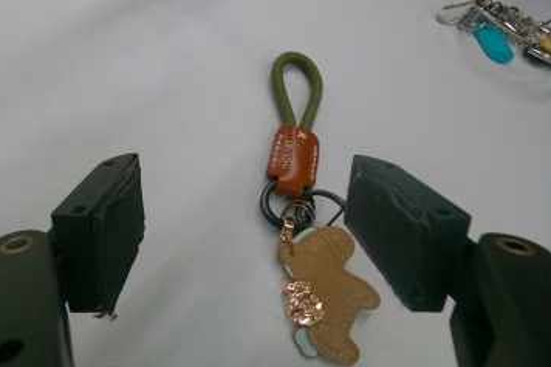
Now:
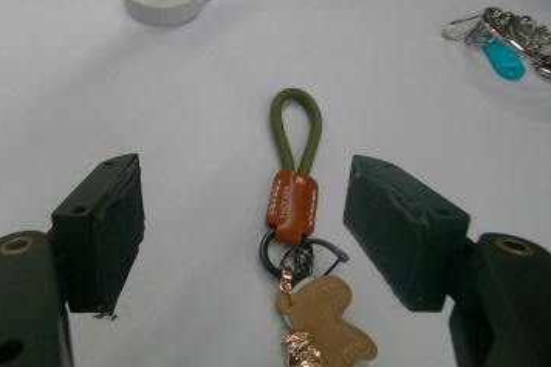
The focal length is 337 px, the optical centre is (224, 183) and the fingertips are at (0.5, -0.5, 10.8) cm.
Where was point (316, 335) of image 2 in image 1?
[318, 285]
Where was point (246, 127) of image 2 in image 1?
[247, 86]
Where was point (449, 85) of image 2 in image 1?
[443, 64]
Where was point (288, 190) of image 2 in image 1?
[290, 144]
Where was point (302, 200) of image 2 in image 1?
[304, 154]
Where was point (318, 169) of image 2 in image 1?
[318, 129]
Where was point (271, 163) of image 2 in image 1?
[272, 121]
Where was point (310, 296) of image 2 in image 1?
[312, 246]
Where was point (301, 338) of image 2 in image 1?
[302, 287]
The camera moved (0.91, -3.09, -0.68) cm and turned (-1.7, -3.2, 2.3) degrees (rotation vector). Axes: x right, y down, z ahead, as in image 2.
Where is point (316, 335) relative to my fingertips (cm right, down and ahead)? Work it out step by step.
In image 1: (318, 285)
Lens distortion: small
Corrected for the turn = (318, 285) rotated by (1.7, 3.2, -2.3) degrees = (342, 272)
Shift in y = 272 - 335 = -63 px
Pixels from centre = 272 - 183 = 89 px
Depth = (focal length * move down - pixels from centre * move ahead) / shift = (337 * (-3.09) - 89 * (-0.68)) / (-63) = (-1041.33 - (-60.52)) / (-63) = -980.81 / (-63) = 15.6 cm
Right of the camera = (x - centre x) * depth / focal length = (316 - 224) * 15.6 / 337 = 4.3 cm
Down from the camera = (y - centre y) * depth / focal length = (335 - 183) * 15.6 / 337 = 7.0 cm
From the fingertips = (right, down, depth) - fingertips = (4.3, 7.0, 15.6) - (0.5, -0.5, 10.8) = (3.8, 7.5, 4.8) cm
Between the fingers? no
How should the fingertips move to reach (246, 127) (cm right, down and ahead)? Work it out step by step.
In image 1: (247, 86)
Lens distortion: small
Corrected for the turn = (247, 86) rotated by (1.7, 3.2, -2.3) degrees = (262, 73)
Shift in y = 73 - 127 = -54 px
Pixels from centre = 73 - 183 = -110 px
Depth = (focal length * move down - pixels from centre * move ahead) / shift = (337 * (-3.09) - (-110) * (-0.68)) / (-54) = (-1041.33 - 74.8) / (-54) = -1116.13 / (-54) = 20.7 cm
Right of the camera = (x - centre x) * depth / focal length = (246 - 224) * 20.7 / 337 = 1.4 cm
Down from the camera = (y - centre y) * depth / focal length = (127 - 183) * 20.7 / 337 = -3.4 cm
From the fingertips = (right, down, depth) - fingertips = (1.4, -3.4, 20.7) - (0.5, -0.5, 10.8) = (0.9, -2.9, 9.9) cm
Between the fingers? no
